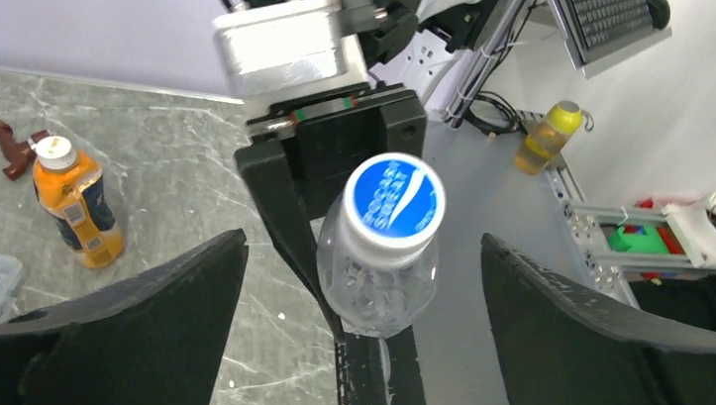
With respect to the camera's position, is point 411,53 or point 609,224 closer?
point 411,53

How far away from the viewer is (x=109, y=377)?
78mm

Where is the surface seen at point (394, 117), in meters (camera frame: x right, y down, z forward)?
(0.017, -0.039, 0.197)

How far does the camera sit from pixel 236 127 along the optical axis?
802 millimetres

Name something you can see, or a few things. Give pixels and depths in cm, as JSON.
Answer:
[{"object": "dark blue label", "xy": [96, 208], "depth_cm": 51.2}, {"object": "cap", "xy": [394, 197], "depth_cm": 12.3}]

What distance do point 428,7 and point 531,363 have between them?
1.155 feet

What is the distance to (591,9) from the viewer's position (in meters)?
0.703

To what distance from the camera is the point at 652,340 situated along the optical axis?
59mm

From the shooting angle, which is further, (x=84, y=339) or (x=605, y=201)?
(x=605, y=201)

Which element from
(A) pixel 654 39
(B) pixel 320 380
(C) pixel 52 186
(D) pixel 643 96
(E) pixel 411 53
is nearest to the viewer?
(C) pixel 52 186

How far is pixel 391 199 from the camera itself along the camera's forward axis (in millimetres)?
123

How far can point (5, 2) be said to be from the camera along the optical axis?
70.2 cm

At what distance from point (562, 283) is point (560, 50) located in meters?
1.203

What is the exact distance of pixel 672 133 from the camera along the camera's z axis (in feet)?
4.953

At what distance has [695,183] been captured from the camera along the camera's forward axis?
1813 mm

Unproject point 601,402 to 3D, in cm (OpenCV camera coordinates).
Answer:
(3.9, 3.2, 6.6)

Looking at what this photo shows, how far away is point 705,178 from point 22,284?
2324mm

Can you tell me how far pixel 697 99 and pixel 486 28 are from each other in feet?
4.387
